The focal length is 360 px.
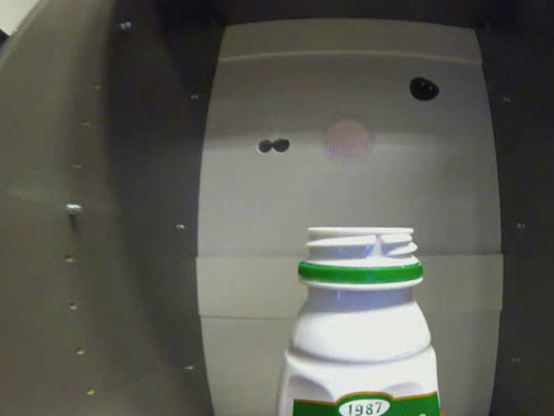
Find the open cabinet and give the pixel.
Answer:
(152, 186)

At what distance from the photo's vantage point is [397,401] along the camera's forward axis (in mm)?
81

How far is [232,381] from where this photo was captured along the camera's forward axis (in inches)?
17.37

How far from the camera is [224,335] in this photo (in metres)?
0.453

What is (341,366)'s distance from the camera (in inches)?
3.47

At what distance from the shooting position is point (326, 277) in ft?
0.323

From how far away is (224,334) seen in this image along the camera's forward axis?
1.487 feet

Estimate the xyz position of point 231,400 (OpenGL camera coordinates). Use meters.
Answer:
(-0.083, -0.308, -0.436)

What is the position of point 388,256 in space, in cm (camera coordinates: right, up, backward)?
(3.3, -1.6, -9.8)

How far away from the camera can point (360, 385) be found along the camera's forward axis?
0.083 m

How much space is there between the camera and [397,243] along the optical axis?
0.100 metres
